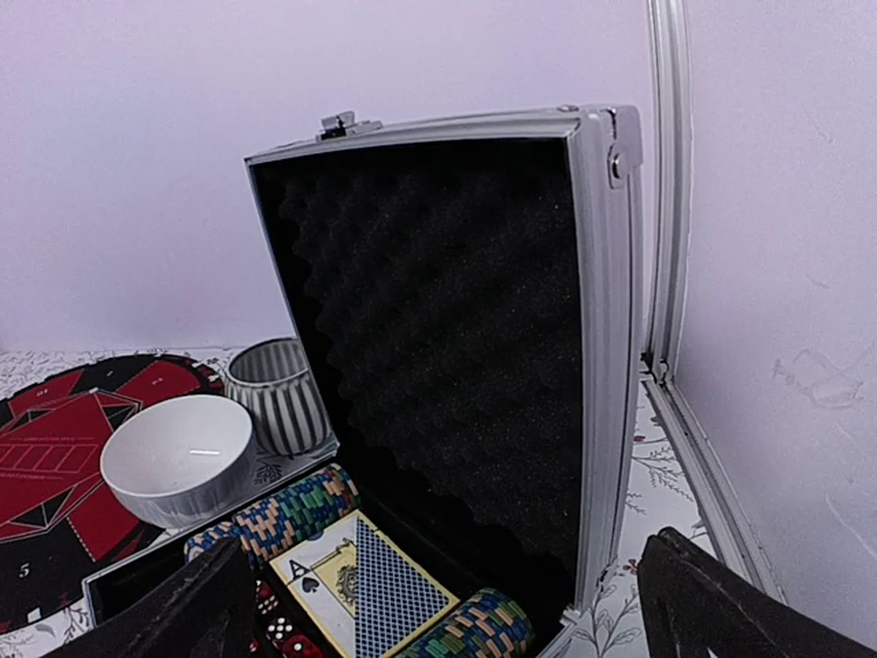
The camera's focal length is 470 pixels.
(1) sideways move needed to align with the white bowl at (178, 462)?
Solution: 20.3cm to the left.
(2) By how much should the gripper move forward to bring its tips level with the white bowl?
Solution: Approx. 17.6cm.
